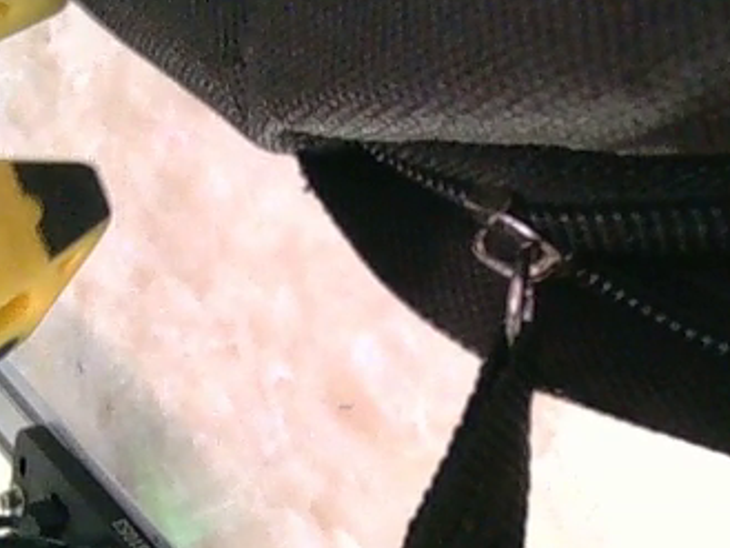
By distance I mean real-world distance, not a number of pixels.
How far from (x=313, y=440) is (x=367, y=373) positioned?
33 mm

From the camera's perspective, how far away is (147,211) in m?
0.32

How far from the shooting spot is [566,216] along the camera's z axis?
0.09 metres

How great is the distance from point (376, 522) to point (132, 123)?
0.551 feet

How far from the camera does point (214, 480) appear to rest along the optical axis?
30.4cm

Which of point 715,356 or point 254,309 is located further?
point 254,309

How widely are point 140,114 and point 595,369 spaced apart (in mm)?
254

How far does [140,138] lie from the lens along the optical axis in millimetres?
317

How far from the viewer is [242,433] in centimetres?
28.9

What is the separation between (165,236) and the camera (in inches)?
12.26

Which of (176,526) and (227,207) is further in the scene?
(176,526)

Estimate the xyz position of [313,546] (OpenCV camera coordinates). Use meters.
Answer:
(-0.015, 0.083, 0.268)

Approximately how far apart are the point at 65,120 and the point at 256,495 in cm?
17.0

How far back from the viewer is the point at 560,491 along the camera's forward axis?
19.9cm

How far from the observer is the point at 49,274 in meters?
0.18

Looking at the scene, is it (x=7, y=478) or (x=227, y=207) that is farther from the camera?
(x=7, y=478)

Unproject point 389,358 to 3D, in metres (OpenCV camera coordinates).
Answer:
(0.007, 0.023, 0.237)
